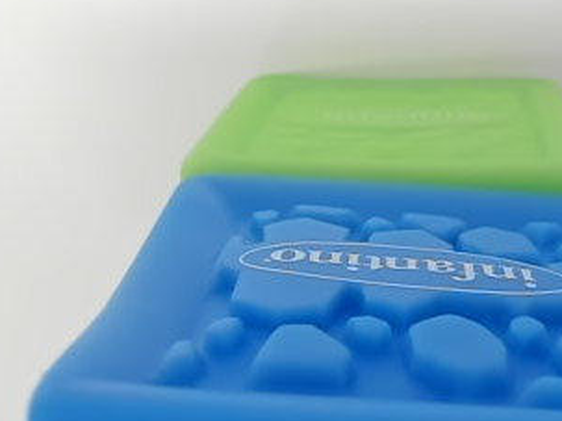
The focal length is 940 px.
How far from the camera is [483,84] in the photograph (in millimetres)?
153

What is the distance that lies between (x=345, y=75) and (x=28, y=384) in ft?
0.28

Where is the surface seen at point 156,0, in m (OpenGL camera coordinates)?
(-0.021, 0.035, -0.160)

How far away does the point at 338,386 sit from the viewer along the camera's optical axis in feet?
0.24

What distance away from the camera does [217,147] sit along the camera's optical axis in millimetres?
124

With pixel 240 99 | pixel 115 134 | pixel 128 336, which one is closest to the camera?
pixel 128 336

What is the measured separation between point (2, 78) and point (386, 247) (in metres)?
0.10

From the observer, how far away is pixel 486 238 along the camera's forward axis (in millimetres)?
98

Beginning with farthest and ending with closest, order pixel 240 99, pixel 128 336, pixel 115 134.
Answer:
pixel 115 134 > pixel 240 99 > pixel 128 336

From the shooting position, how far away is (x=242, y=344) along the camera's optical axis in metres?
0.08

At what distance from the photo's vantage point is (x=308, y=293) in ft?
0.28

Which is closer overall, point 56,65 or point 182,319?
point 182,319

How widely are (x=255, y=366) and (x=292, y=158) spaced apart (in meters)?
0.05

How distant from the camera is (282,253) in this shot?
3.65 inches

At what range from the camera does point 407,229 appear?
0.331 ft

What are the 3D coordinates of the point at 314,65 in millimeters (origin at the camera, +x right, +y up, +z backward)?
(6, 25, -160)

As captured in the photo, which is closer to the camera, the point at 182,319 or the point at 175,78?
the point at 182,319

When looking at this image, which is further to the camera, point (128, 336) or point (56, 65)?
point (56, 65)

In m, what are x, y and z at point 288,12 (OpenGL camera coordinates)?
(0.001, 0.033, -0.157)

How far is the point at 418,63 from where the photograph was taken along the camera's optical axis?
0.516ft
